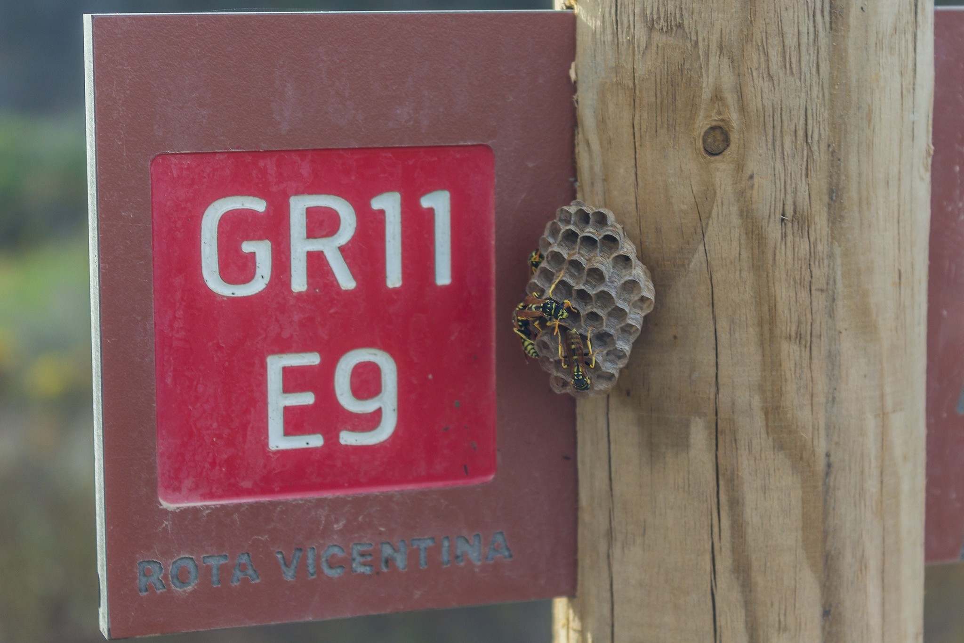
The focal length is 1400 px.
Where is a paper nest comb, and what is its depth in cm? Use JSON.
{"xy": [591, 293], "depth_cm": 37.9}
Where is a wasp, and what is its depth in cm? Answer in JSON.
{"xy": [544, 308], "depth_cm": 38.3}
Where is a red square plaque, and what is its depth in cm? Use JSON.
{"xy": [324, 322], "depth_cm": 39.9}
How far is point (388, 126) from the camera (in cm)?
39.5
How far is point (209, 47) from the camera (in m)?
0.386
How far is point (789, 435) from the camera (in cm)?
37.8
